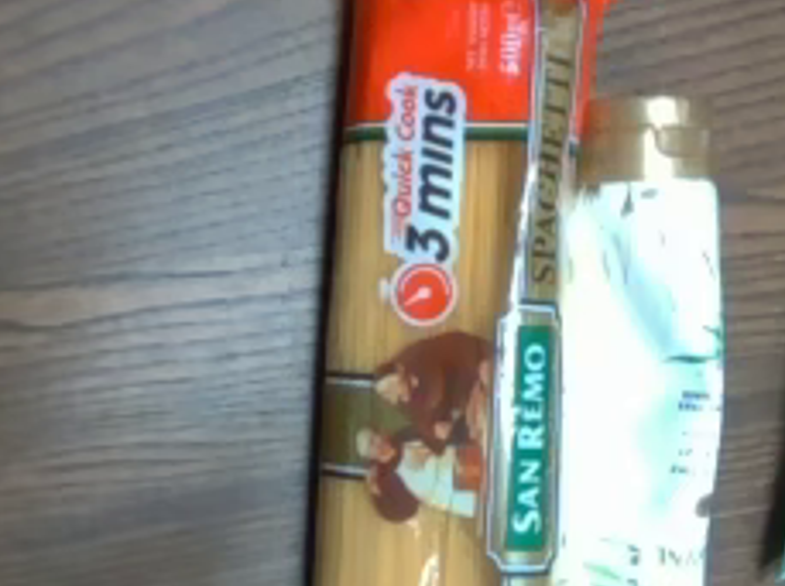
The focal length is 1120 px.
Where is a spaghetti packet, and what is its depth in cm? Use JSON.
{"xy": [471, 29], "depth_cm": 33.4}
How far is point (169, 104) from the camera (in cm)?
35.4
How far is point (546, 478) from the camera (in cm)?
33.4
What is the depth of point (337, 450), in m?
0.345
